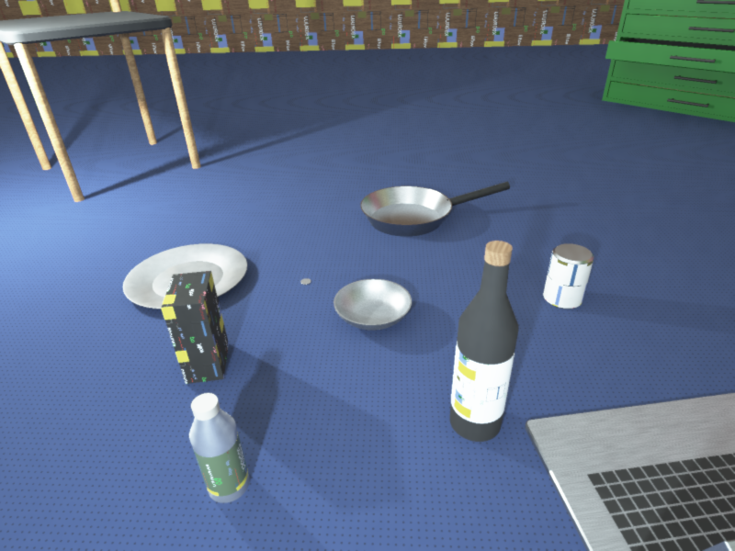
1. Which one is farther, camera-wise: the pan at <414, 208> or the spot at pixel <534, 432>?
the pan at <414, 208>
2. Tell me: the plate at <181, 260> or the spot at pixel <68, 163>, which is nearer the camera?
the plate at <181, 260>
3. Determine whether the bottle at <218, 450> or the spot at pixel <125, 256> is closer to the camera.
the bottle at <218, 450>
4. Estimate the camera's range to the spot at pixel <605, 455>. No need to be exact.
approximately 66 cm
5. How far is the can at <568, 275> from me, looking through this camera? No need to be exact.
approximately 91 cm
